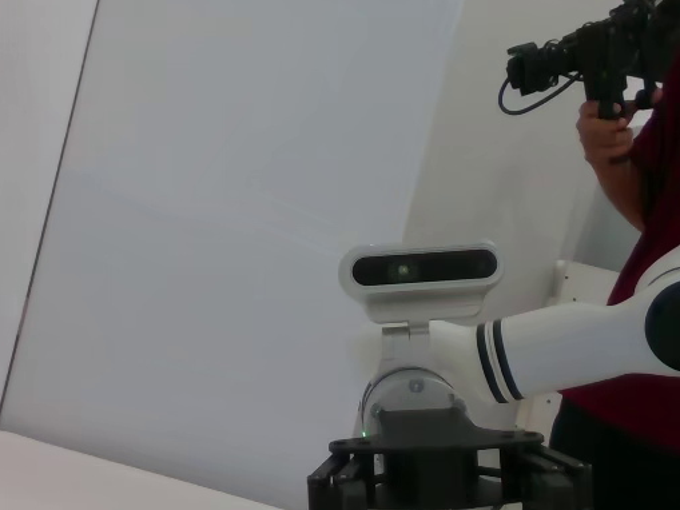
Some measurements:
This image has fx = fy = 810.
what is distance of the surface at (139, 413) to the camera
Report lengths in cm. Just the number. 93.1
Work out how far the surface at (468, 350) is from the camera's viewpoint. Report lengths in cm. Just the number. 57.4
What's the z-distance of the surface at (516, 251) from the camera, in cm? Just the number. 204.5
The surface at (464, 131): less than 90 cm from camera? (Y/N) N
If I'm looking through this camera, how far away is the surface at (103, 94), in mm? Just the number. 930
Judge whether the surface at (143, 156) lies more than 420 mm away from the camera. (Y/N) Y
